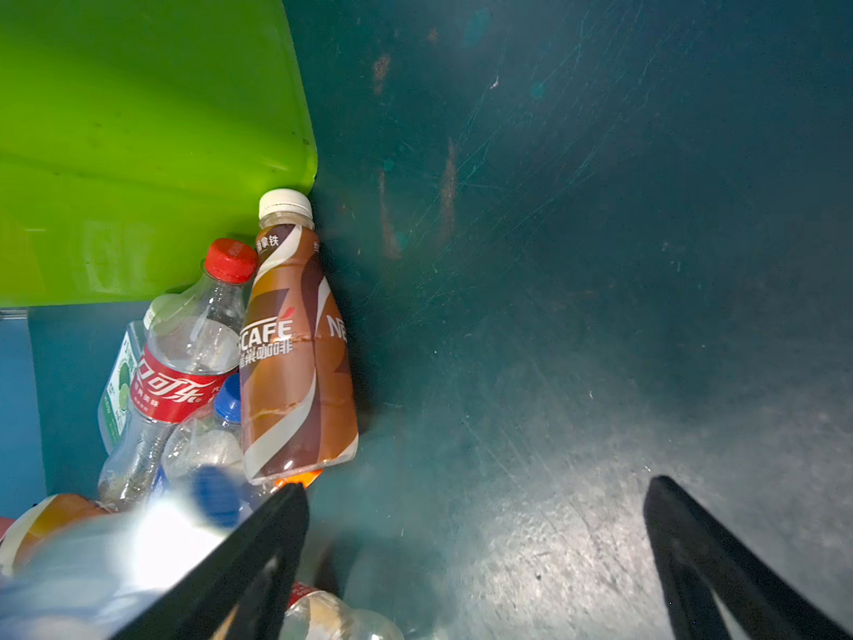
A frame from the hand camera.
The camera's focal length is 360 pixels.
[INFO] lateral correction for the brown Nescafe bottle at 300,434: Left 8.2 cm
[INFO] the brown Nescafe bottle offset from fingertips along pointing direction: 7.2 cm
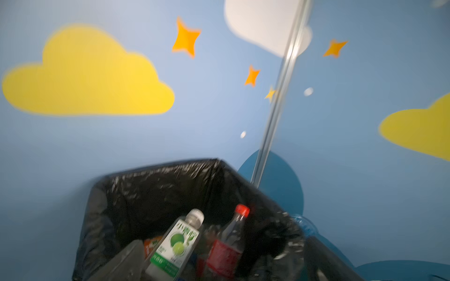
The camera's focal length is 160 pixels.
[INFO] lateral correction for the bin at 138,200: Left 18.3 cm
[INFO] the bin offset from fingertips along pointing direction: 20.6 cm
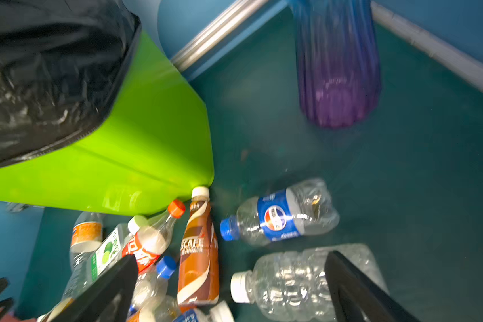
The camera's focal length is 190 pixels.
[INFO] lateral correction for the white cap at 221,313: Left 0.4 cm
[INFO] the white cap at 221,313 offset from fingertips along pointing direction: 7.5 cm
